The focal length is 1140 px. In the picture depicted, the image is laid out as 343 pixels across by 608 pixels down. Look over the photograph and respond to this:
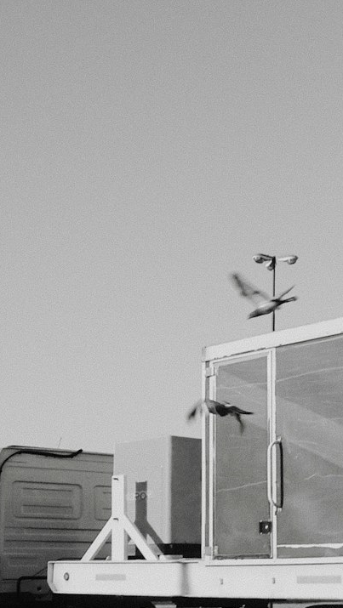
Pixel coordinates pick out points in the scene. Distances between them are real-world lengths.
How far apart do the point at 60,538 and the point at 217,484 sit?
4.10 meters

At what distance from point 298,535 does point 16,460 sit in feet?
16.0

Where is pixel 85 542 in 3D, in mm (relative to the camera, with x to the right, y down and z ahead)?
(-896, 2487, 11726)

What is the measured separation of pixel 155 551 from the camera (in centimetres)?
862

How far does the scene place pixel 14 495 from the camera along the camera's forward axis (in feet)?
36.8

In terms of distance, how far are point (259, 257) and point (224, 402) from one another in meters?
17.5

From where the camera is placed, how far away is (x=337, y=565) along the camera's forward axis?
6598mm

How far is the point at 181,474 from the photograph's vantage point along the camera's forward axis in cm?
883

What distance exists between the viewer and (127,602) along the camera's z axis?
388 inches

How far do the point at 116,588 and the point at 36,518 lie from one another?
2.84 meters

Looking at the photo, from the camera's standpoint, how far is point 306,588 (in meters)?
6.82

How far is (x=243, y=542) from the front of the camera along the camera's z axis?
7555mm

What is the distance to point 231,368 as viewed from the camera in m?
7.83

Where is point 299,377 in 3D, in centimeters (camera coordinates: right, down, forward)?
(81, 47, 721)

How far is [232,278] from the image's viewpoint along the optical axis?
10.2 metres

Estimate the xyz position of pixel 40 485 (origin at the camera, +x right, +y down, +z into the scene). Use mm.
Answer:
(-1320, 1841, 11462)
